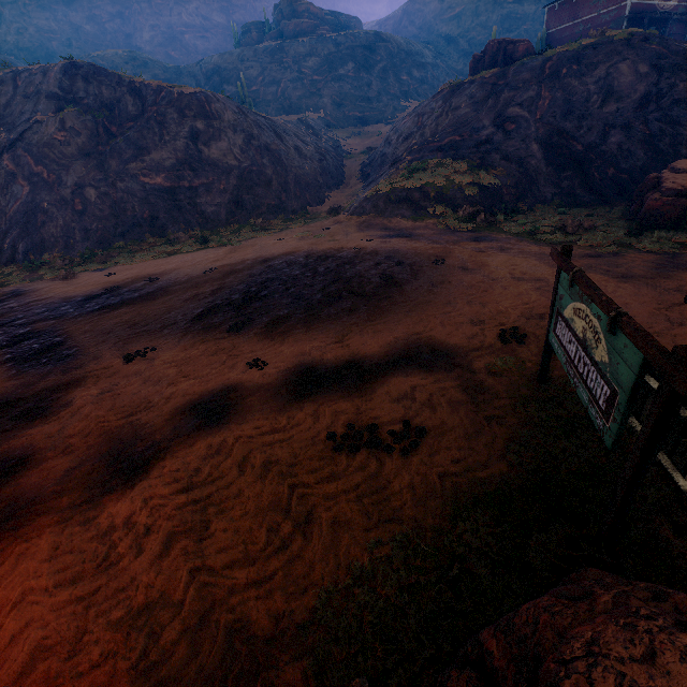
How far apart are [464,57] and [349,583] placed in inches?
3041

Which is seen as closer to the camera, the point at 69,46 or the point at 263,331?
the point at 263,331

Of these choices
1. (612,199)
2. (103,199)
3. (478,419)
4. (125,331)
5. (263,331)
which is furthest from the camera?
(103,199)

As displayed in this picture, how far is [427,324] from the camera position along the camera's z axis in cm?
850

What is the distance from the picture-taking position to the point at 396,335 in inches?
321

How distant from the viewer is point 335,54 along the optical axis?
50656mm

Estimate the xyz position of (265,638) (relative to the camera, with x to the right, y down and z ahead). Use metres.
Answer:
(-0.74, 2.80, 3.27)

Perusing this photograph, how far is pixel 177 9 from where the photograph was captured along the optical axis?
6719 centimetres

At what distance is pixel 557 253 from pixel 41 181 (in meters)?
31.8

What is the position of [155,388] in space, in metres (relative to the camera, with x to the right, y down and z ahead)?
(-4.03, 0.95, 7.35)

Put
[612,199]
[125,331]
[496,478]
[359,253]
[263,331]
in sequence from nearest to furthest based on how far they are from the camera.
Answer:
[496,478] < [263,331] < [125,331] < [359,253] < [612,199]

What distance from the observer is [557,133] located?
2002 cm

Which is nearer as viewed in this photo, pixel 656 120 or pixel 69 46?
pixel 656 120

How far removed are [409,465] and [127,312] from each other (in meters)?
11.3

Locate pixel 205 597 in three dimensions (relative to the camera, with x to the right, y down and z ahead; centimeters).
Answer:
(-144, 265, 358)

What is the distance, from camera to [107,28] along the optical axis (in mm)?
65562

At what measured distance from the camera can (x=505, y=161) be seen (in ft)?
66.5

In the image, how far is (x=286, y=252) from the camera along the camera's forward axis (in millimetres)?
16922

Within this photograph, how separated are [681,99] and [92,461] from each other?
98.5ft

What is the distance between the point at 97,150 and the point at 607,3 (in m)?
44.2

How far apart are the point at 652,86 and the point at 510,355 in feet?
76.6

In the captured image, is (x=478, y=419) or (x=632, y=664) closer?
(x=632, y=664)

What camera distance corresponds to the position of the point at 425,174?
21.2 meters
